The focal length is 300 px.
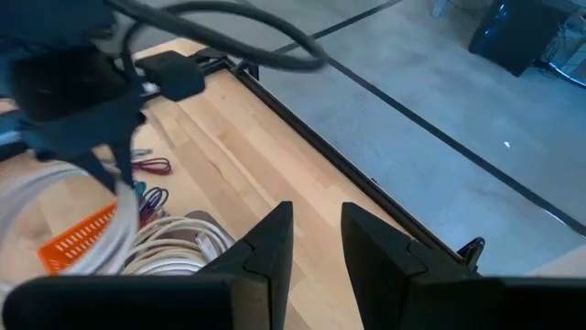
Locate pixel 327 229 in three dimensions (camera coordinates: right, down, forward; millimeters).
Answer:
(64, 118, 531)

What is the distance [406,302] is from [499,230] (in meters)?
1.795

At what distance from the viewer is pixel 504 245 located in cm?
145.1

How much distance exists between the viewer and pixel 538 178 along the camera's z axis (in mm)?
1721

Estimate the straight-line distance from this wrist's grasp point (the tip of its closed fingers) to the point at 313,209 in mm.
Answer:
450

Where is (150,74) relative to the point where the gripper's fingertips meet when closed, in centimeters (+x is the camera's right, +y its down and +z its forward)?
(-12.2, -8.8, 12.4)

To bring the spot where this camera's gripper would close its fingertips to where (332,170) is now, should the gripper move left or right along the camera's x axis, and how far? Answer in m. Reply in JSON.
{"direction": "right", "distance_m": 0.073}

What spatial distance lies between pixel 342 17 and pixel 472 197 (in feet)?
6.313

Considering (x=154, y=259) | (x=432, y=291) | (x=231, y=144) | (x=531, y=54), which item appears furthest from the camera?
(x=531, y=54)

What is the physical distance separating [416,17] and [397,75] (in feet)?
3.147

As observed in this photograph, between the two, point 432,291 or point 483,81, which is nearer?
point 432,291

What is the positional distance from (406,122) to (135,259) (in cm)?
184.7

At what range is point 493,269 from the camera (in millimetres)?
1371

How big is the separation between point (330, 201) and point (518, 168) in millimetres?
1747

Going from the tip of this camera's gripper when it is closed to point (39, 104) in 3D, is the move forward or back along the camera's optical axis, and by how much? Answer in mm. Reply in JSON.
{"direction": "forward", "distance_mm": 69}

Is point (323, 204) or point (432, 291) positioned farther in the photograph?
point (323, 204)

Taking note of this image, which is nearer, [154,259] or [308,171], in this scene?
[154,259]

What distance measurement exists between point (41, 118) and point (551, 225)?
2061mm

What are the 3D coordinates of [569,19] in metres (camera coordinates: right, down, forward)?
(1.995, -1.028, 2.126)

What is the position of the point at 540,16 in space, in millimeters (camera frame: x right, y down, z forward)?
(1723, -1018, 2046)

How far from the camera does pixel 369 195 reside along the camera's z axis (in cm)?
57.5

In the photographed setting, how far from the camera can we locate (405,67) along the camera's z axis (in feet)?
7.466

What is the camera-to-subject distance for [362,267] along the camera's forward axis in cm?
8.4

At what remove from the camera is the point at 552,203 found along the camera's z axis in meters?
1.621

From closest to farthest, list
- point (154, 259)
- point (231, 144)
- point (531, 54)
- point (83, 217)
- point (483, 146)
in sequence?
point (154, 259)
point (83, 217)
point (231, 144)
point (483, 146)
point (531, 54)

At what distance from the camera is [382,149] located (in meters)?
1.763

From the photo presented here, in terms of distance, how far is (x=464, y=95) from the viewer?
6.970 ft
